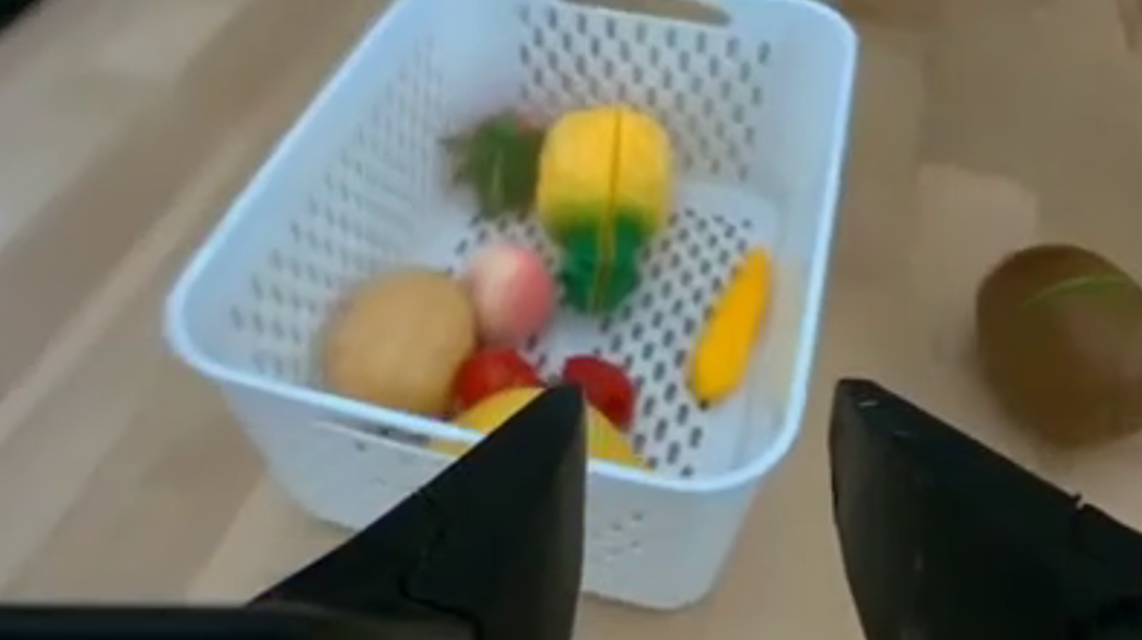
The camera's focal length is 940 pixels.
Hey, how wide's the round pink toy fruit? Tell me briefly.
That'd be about 1.0 inches.
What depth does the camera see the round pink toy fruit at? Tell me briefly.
Estimated at 11.6 inches.
